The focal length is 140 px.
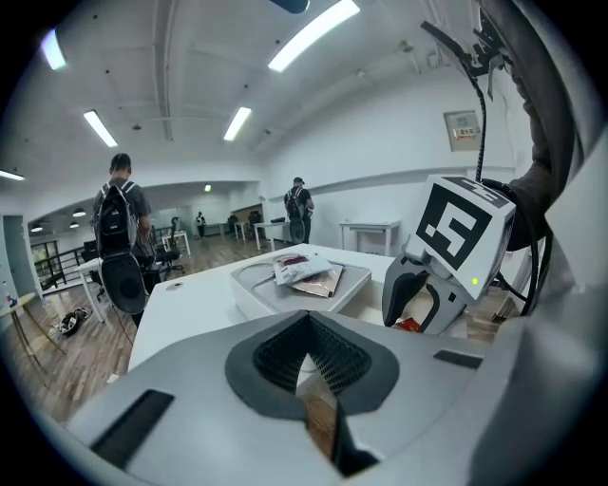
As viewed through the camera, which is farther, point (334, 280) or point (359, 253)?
point (359, 253)

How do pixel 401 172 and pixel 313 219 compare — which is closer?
pixel 401 172

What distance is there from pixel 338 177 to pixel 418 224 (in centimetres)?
272.0

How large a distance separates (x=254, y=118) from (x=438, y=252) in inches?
153.97

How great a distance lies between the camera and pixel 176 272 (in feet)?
7.632

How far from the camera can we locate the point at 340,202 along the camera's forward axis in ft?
8.980

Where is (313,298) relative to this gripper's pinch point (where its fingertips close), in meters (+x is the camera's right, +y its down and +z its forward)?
(0.002, 0.034, 0.093)

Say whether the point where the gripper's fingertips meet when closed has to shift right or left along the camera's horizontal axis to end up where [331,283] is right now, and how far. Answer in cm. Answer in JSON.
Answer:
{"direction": "right", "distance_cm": 3.0}

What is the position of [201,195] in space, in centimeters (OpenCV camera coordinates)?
(-433.9, -184.4, 502.7)

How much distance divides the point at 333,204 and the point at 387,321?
2855mm

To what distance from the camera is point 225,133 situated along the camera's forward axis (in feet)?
7.787

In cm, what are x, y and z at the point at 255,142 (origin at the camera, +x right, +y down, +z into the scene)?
(-152.8, -284.9, 362.5)

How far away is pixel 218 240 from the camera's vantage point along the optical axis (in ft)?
18.275

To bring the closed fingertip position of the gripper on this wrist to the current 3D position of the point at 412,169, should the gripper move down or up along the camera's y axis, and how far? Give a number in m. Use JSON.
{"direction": "up", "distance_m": 1.029}

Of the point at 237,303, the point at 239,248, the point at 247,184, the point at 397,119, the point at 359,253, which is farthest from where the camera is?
the point at 247,184

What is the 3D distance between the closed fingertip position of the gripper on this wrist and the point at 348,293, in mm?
98

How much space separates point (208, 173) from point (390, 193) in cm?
435.8

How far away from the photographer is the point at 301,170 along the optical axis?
3162 millimetres

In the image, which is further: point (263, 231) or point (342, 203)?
point (263, 231)

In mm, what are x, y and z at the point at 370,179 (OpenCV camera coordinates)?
(1063, -1000, 2187)

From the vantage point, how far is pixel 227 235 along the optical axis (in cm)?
597.0

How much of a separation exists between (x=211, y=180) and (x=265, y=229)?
229.9cm

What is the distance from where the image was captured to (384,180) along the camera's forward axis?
79.97 inches

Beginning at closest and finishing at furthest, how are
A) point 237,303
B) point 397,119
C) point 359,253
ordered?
point 237,303 < point 359,253 < point 397,119

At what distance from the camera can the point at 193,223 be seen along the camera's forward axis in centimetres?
501.4

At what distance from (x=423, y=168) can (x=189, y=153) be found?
16.519 feet

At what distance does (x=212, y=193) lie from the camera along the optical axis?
530.0 centimetres
